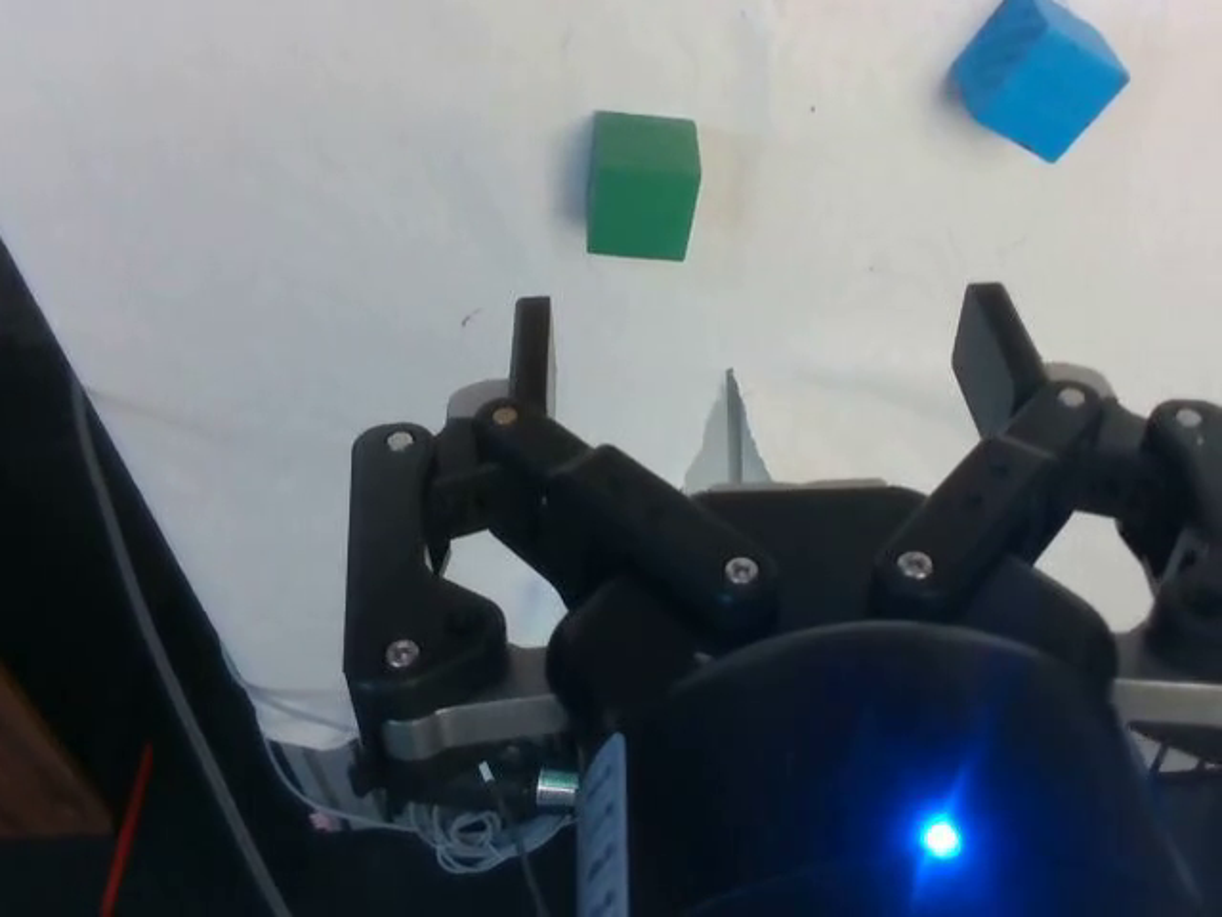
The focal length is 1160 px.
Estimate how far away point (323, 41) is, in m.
0.541
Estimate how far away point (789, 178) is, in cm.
59.7
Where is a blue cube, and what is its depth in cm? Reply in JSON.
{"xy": [1037, 75], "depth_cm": 50.7}
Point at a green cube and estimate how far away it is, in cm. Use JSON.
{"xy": [646, 157], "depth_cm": 54.3}
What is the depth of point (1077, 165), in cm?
59.7
